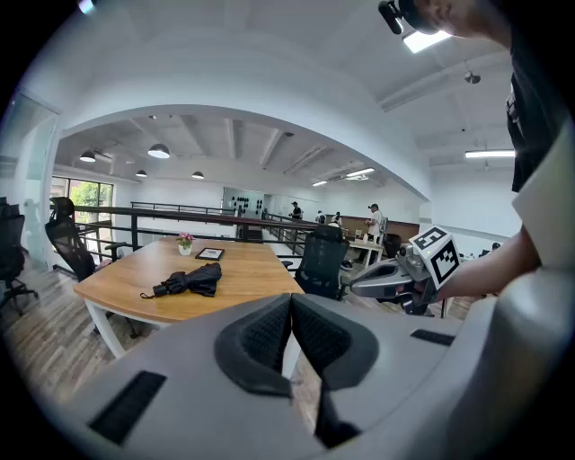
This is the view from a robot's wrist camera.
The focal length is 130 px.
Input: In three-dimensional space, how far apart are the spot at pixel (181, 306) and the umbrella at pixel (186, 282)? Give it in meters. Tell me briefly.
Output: Just about 0.10 meters.
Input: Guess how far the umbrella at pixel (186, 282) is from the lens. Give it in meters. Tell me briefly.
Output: That's 0.42 meters.
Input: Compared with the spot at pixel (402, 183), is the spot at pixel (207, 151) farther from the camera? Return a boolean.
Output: true
